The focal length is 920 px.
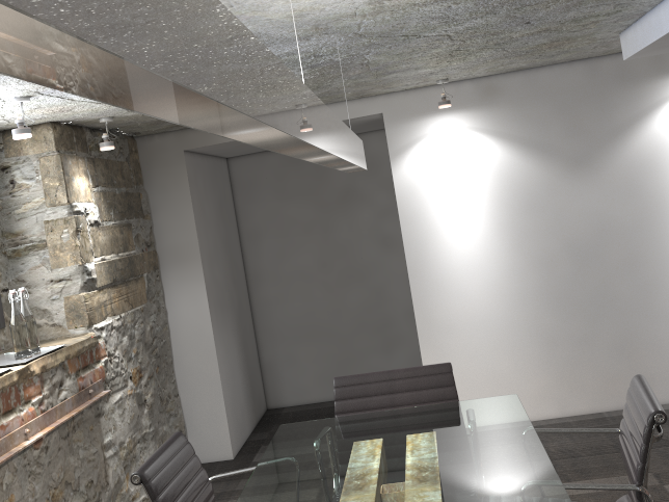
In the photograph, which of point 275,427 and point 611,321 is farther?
point 275,427

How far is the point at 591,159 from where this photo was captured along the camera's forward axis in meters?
5.65

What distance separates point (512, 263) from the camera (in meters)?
5.73

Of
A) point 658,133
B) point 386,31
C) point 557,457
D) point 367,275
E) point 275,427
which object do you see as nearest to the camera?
point 386,31

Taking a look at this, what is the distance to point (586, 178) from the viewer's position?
18.6 ft

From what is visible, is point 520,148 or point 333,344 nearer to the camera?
point 520,148

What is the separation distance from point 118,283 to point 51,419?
132 cm

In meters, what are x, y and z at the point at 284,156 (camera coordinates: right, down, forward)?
(-0.39, -0.74, 7.18)

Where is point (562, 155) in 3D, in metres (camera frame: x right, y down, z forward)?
(1.39, -0.58, 5.66)

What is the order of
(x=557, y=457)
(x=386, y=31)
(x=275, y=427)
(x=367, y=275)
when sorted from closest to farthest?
(x=386, y=31)
(x=557, y=457)
(x=275, y=427)
(x=367, y=275)

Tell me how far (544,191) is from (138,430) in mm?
2793

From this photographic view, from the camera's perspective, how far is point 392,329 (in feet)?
23.6

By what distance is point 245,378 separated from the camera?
669cm

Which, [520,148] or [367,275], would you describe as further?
[367,275]

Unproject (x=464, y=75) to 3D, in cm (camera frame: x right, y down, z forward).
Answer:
(77, -104, 545)

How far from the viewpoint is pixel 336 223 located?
718 cm

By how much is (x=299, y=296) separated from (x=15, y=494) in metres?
3.87

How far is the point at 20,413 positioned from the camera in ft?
12.0

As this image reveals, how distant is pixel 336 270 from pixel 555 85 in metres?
2.36

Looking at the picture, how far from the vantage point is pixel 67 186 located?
4532 mm

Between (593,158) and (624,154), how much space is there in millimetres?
185

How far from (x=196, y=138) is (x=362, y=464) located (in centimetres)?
341

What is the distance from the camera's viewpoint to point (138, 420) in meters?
5.05
